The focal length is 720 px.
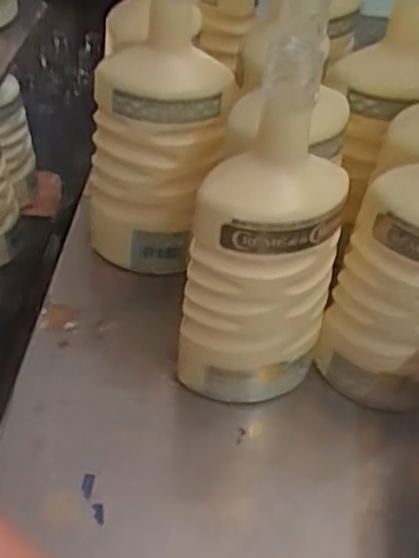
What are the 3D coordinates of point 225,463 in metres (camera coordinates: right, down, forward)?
(0.011, 0.130, 0.499)

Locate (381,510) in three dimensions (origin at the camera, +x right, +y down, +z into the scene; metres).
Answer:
(0.119, 0.160, 0.487)

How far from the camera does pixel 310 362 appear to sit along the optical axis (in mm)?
551

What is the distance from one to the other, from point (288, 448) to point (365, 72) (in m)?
0.288

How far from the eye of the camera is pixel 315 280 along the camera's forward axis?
18.61 inches

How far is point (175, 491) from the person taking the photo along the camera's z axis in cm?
48.2

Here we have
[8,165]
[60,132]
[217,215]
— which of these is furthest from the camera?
[60,132]

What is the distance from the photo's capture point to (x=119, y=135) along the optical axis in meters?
0.528

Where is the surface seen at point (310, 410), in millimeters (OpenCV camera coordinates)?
(77, 100, 543)

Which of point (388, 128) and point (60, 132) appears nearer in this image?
point (388, 128)

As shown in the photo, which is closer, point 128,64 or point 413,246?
point 413,246

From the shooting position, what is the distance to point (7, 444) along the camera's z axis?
486 mm

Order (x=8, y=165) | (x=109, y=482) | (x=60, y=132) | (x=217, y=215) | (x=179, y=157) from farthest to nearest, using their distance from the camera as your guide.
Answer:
(x=60, y=132) > (x=8, y=165) > (x=179, y=157) > (x=109, y=482) > (x=217, y=215)

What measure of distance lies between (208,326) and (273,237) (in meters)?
0.088

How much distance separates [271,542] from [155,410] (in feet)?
0.417

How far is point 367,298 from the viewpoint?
48.9 cm

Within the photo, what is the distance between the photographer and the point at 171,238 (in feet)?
1.919

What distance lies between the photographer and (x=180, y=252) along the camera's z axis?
593 mm

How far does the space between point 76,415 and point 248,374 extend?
0.414ft

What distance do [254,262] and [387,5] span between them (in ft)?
1.889

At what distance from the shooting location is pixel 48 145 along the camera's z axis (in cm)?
136.3

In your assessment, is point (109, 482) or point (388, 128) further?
point (388, 128)

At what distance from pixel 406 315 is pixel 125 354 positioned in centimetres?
21.3
